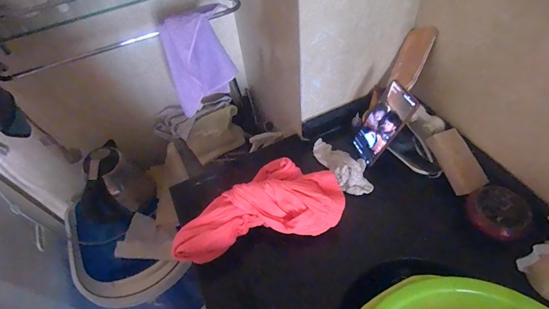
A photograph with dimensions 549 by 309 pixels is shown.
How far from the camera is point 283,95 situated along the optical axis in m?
1.047

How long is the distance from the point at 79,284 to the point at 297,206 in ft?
2.252

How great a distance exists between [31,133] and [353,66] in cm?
83.4

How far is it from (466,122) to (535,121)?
9.5 cm

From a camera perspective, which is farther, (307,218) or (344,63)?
(344,63)

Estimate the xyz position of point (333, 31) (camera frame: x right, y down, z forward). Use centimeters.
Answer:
(10.2, -21.2, 52.9)

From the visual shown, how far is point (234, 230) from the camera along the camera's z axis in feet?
1.612

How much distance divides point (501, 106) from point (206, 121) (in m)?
0.651

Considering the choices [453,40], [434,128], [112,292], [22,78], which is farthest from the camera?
[112,292]

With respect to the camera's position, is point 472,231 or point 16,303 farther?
point 16,303

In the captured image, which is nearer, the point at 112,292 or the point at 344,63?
the point at 344,63

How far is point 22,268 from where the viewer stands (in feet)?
2.681

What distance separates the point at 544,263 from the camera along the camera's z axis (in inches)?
17.05

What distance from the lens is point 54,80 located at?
74.3 centimetres

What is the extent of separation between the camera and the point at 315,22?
49.7cm

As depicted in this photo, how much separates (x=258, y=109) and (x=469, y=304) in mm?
803

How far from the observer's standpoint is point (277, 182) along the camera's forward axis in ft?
1.731

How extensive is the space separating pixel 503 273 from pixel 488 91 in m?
0.286

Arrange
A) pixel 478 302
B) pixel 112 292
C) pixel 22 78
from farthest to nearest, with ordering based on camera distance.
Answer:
pixel 112 292
pixel 22 78
pixel 478 302

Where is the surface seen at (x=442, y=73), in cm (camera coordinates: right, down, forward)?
(30.6, -14.8, 56.0)

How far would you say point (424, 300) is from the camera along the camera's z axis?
0.462 metres

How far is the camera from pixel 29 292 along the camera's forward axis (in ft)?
2.730

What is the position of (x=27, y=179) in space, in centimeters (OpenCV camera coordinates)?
(-71.4, 7.2, 88.9)
